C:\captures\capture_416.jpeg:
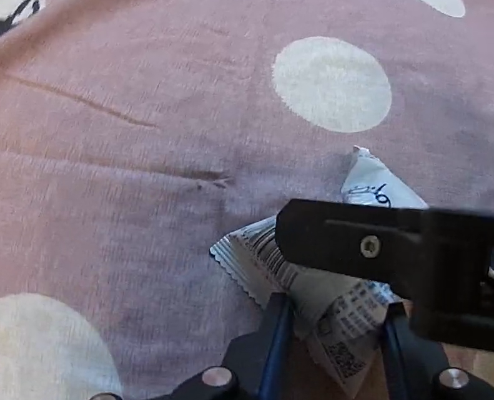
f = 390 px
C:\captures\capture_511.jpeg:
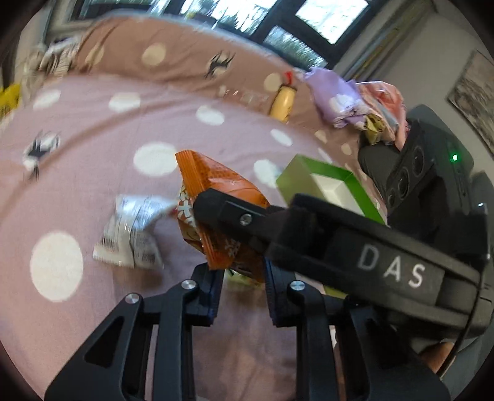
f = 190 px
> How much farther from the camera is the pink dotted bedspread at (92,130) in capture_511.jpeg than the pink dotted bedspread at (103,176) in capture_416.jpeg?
6.4cm
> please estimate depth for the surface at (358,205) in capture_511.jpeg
38.1cm
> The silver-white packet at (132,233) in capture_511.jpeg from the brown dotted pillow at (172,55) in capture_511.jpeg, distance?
52.5cm
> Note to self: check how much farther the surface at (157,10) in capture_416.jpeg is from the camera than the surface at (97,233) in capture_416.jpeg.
5.6cm
